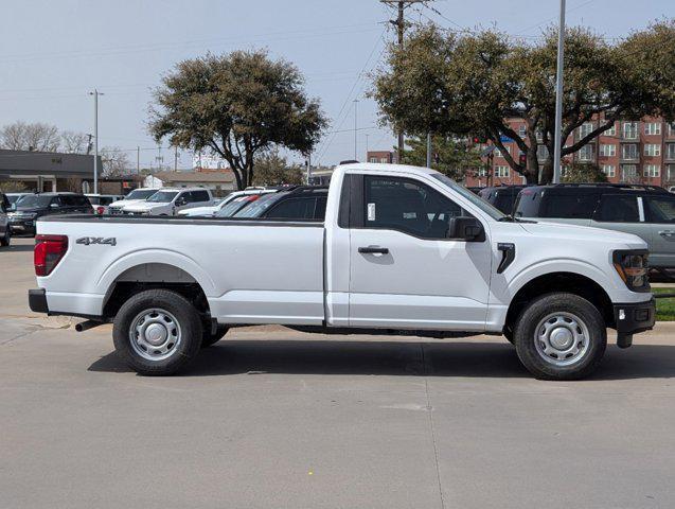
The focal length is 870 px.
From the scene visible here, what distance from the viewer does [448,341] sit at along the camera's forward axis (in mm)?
10711

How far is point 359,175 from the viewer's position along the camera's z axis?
847 centimetres

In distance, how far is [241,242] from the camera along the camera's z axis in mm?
8250

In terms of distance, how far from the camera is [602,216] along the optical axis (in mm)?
16141

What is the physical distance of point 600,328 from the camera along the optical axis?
820 centimetres

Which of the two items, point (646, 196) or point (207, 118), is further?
point (207, 118)

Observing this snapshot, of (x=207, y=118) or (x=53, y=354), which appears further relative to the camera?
(x=207, y=118)

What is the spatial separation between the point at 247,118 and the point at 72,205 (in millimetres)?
11761

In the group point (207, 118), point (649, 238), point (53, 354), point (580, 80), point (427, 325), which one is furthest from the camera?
point (207, 118)

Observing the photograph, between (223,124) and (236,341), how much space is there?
34.9 meters

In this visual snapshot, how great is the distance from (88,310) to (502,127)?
25.5 metres

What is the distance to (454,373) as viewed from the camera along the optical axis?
28.9ft

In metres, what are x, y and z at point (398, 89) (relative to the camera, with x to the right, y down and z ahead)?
(2.22, -5.96, 31.30)

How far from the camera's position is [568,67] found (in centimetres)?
2900

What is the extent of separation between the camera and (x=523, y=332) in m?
8.23

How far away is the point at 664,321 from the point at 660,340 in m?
0.63

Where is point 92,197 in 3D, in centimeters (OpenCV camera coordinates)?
(-1161, -269, 4106)

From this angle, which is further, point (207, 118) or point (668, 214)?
point (207, 118)

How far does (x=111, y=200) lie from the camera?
142ft

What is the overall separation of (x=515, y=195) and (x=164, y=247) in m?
14.8

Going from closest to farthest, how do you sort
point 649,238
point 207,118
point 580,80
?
point 649,238
point 580,80
point 207,118

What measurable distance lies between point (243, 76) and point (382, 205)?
36.9m

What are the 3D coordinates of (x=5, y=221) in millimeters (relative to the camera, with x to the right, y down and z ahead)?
(-10410, -1048, 27172)
